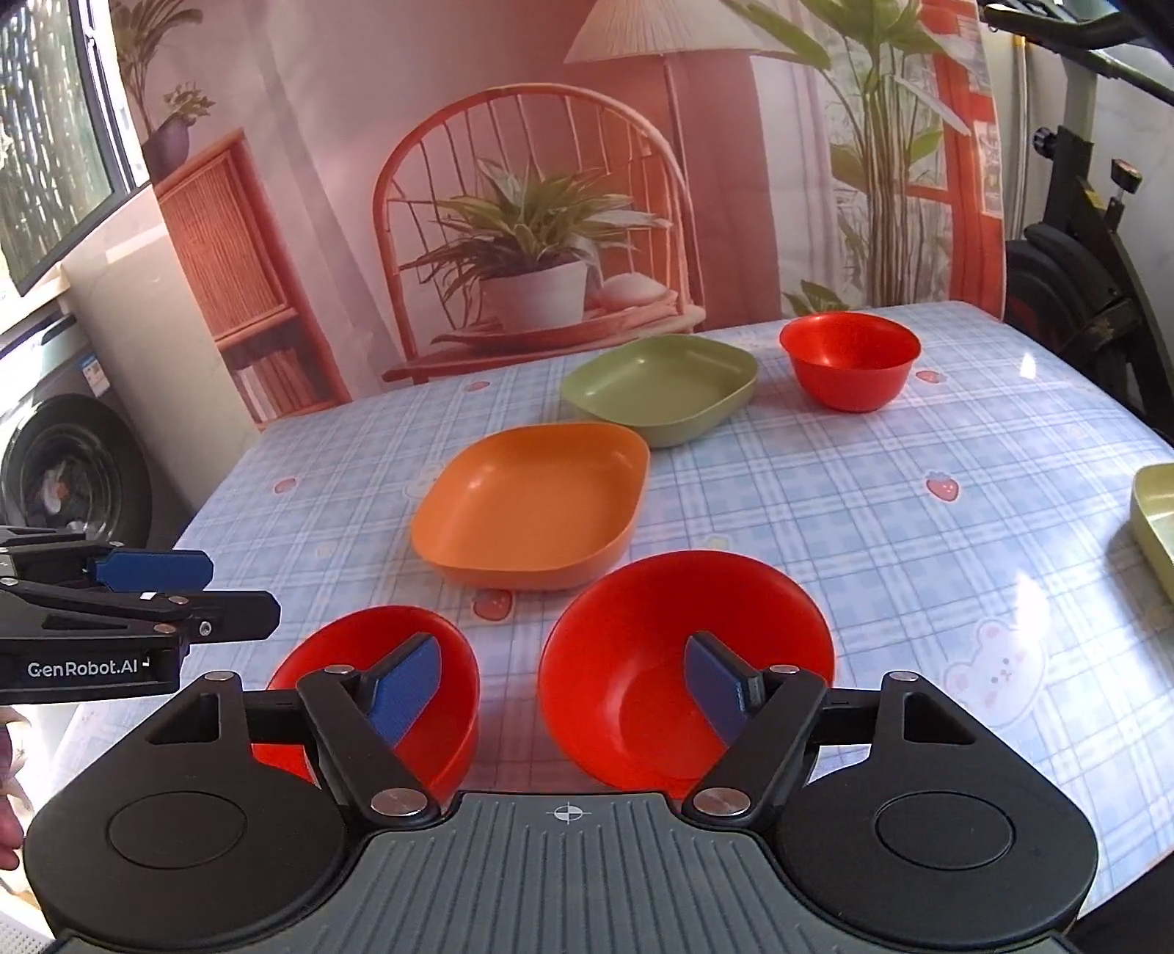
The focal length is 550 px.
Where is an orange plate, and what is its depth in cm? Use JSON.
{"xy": [532, 508], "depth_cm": 37.0}
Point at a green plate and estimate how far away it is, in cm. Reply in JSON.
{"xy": [670, 389], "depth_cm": 45.2}
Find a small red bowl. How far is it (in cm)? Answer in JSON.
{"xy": [853, 356], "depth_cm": 41.0}
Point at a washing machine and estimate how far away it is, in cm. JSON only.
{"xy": [116, 501], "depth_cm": 105.3}
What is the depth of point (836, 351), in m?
0.41
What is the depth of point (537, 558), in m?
0.34
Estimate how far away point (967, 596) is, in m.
0.23
